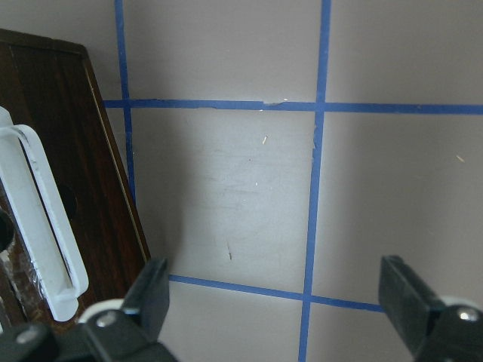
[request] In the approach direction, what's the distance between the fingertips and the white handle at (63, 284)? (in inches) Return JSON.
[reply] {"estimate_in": 5.7}
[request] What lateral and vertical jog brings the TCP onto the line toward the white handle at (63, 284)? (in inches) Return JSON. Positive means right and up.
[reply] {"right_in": -7.3, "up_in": -3.6}
